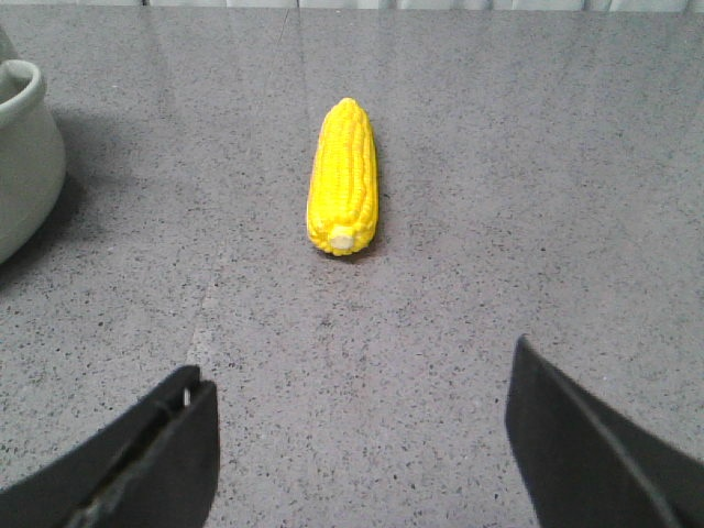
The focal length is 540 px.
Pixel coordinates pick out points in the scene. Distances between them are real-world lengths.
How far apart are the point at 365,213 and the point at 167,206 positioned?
0.170 m

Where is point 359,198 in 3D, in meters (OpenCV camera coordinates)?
(0.007, -0.036, 0.370)

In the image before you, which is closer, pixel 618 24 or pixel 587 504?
pixel 587 504

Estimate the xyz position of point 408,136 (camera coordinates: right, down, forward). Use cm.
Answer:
(5.5, -10.5, 49.8)

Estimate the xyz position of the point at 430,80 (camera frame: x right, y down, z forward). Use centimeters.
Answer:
(8.6, -17.8, 56.9)

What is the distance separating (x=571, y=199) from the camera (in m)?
0.435

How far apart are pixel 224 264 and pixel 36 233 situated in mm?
149

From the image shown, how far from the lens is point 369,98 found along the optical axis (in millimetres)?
545

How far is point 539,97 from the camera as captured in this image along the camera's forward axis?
54.2cm

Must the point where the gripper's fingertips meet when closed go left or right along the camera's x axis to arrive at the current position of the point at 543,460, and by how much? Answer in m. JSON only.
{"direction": "right", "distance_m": 0.032}

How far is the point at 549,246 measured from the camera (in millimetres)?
399

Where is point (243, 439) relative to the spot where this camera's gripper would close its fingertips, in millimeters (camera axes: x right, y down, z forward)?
(-61, 72, 183)

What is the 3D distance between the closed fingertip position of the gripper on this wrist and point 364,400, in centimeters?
20.6

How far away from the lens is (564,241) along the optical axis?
403mm

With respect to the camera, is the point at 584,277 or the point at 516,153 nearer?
the point at 584,277

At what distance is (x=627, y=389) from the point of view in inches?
12.55

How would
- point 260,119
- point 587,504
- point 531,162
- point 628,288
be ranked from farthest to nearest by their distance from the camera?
point 260,119 > point 531,162 > point 628,288 > point 587,504

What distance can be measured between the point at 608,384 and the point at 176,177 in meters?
0.357

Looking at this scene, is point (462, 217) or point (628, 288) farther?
point (462, 217)

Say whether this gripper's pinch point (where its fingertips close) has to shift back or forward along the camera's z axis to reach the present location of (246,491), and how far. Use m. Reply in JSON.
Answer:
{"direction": "forward", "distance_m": 0.164}

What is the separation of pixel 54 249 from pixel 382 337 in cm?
25.0

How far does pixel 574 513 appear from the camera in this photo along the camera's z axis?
86 millimetres

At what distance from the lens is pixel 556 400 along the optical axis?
0.092 m

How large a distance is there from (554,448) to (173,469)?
6.5cm

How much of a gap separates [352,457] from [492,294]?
0.147 m

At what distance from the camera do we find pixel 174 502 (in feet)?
0.306

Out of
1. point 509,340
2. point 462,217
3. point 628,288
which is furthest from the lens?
point 462,217
